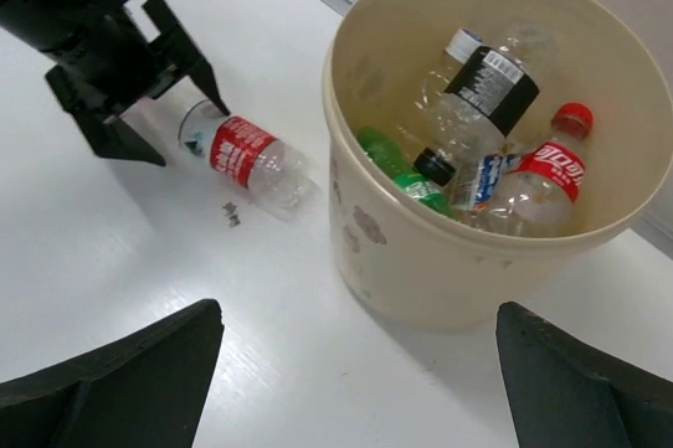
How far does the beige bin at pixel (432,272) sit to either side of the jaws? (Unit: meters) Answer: 0.043 meters to the right.
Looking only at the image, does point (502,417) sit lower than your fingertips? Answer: Yes.
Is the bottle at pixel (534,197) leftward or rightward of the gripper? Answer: Right.
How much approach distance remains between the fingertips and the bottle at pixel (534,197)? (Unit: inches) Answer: Around 6.9 inches.
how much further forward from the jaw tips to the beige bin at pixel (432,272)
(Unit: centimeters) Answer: Around 12.1 centimeters.
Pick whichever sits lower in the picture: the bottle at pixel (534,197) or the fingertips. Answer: The fingertips.
